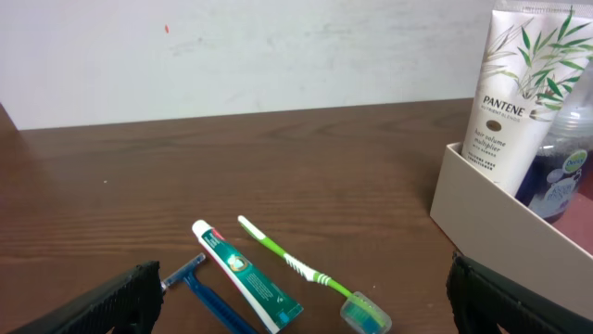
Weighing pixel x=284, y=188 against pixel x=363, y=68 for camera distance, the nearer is pixel x=284, y=188.
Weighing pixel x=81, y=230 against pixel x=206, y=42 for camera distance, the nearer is pixel x=81, y=230.
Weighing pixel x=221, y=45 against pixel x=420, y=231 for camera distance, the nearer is pixel x=420, y=231.
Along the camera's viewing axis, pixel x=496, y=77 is 22.0 cm out.
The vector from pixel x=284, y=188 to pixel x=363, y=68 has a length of 30.8 cm.
